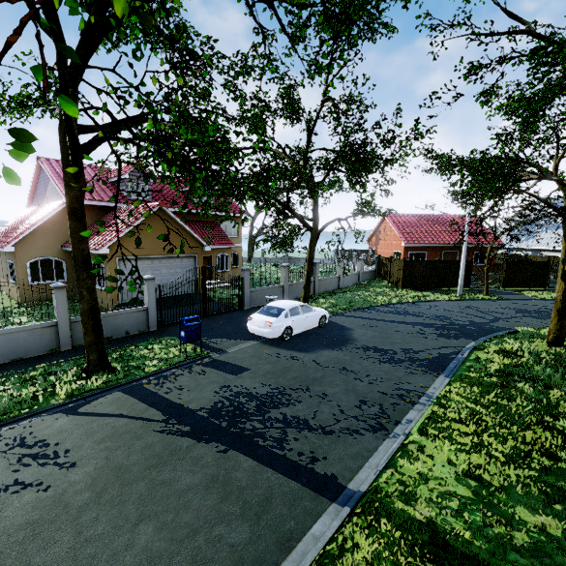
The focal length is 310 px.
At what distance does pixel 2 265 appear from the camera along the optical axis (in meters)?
21.0

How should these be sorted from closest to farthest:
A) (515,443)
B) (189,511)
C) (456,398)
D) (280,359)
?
(189,511)
(515,443)
(456,398)
(280,359)

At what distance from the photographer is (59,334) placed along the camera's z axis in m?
11.1

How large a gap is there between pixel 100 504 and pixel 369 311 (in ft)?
54.0

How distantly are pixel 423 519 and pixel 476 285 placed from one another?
27.3 metres

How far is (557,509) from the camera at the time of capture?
5.03 metres

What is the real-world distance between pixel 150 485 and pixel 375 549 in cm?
379

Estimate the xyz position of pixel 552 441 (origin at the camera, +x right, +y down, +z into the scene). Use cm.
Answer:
(574, 339, 667)

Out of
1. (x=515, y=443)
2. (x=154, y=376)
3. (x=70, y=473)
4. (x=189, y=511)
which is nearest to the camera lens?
(x=189, y=511)

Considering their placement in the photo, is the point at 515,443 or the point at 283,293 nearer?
the point at 515,443

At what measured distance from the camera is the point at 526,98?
1445 centimetres

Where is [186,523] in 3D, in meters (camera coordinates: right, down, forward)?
(-1.49, 3.71, 4.63)

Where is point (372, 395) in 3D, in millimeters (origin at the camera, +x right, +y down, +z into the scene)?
(2503, 3186, 8737)

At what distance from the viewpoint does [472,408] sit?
8.11m

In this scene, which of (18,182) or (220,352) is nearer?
(18,182)

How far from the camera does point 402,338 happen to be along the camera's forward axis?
1388cm

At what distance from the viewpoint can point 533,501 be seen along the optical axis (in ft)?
16.5

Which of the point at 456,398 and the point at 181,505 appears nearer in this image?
the point at 181,505

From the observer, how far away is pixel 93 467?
570 cm

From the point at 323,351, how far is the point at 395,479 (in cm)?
643

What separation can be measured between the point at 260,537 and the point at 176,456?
7.97 ft

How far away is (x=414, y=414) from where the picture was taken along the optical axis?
25.8 feet

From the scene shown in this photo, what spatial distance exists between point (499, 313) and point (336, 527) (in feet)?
61.5
